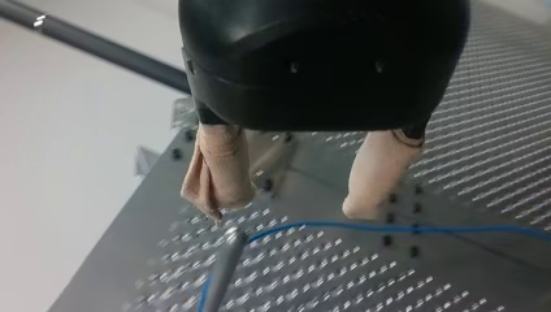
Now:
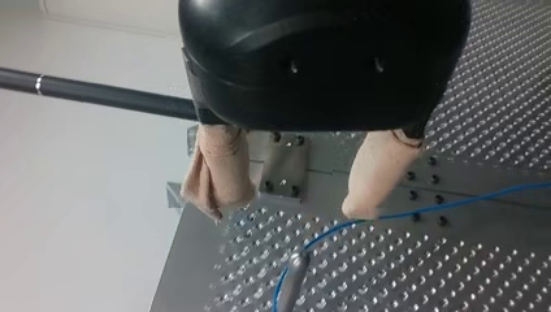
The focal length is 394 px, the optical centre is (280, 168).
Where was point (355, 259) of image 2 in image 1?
[312, 269]
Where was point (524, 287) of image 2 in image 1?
out of view
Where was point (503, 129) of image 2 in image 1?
[499, 174]
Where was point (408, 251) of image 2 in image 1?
[371, 274]
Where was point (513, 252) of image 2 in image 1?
[482, 301]
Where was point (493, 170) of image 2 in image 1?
[479, 213]
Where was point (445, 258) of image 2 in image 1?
[408, 290]
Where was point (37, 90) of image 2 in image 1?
[35, 27]
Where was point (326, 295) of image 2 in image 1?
[272, 299]
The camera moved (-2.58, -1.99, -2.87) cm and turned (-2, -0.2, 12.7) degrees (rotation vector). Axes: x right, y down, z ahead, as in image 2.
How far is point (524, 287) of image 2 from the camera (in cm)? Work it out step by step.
Match in image 1: out of view, so can't triangulate
Depth by eye ≈ 41.2 cm
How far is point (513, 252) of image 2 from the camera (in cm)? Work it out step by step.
Match in image 1: (482, 301)
Lens distortion: small
Corrected for the turn = (482, 301) rotated by (2, 0.2, -12.7) degrees = (505, 239)
Parallax in y = 239 - 252 = -13 px
Pixels from centre = 239 - 168 = 71 px
Depth = (focal length · move down - pixels from centre · move ahead) / parallax = (394 · (-1.99) - 71 · (-2.87)) / (-13) = (-784.06 - (-203.77)) / (-13) = -580.29 / (-13) = 44.6 cm
